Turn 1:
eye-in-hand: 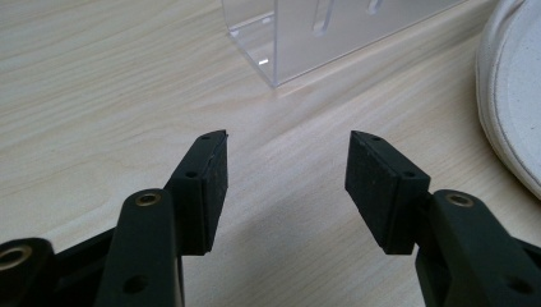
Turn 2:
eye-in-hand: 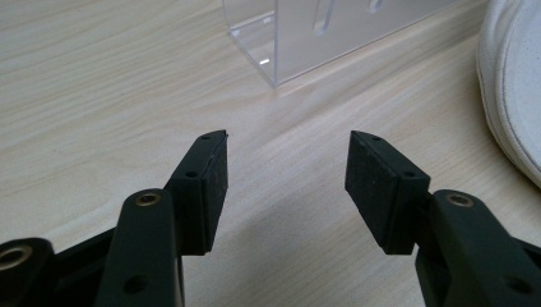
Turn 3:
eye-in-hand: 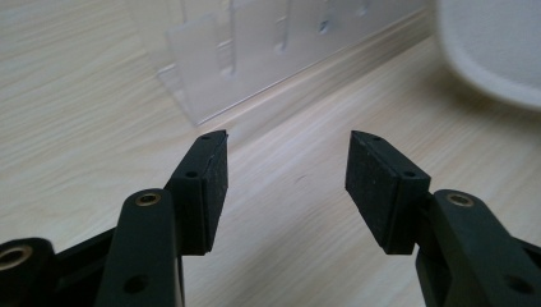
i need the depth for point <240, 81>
Maybe 17.7 cm.
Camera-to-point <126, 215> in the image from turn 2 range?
Looks like 6.3 cm.
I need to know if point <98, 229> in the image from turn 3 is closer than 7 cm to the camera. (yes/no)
no
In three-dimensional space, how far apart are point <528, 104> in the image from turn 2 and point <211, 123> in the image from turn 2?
Somewhere around 17.2 cm.
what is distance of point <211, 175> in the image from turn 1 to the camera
7.9 cm or so.
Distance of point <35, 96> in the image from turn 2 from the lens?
It's roughly 17.1 cm from the lens.
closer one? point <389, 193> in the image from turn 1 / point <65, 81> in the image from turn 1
The closer one is point <389, 193> in the image from turn 1.
